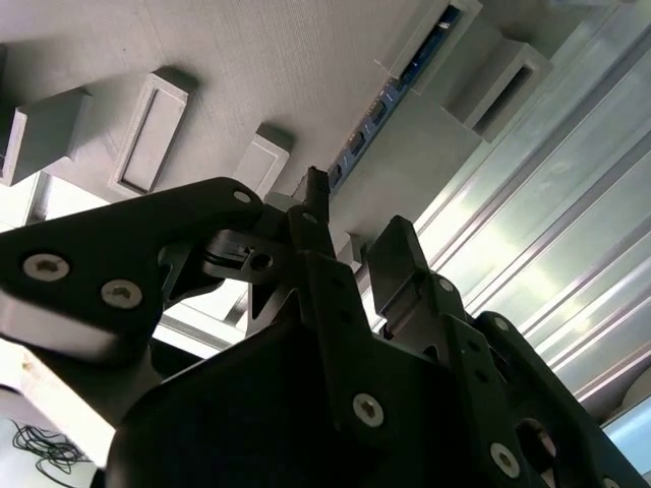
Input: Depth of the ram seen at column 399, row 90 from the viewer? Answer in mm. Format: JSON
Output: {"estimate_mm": 153}
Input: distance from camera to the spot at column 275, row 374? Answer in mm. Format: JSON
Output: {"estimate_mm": 72}
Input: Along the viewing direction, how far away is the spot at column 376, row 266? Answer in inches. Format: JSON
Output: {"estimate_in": 6.0}
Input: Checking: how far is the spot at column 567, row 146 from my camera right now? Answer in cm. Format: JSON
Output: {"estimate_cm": 19.1}
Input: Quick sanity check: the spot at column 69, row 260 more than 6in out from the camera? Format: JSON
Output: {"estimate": false}
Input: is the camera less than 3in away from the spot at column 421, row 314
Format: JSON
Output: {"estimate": false}
